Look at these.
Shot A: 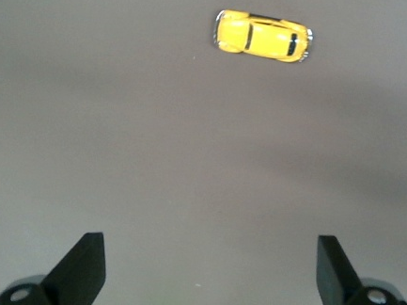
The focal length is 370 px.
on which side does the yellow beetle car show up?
right

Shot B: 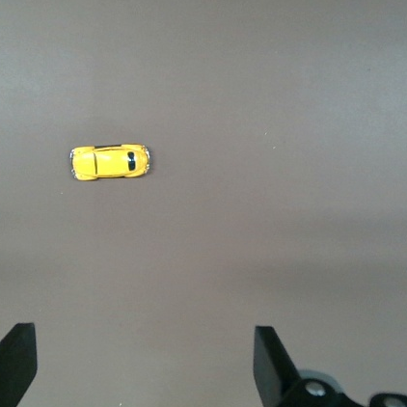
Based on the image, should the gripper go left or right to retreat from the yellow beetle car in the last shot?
right

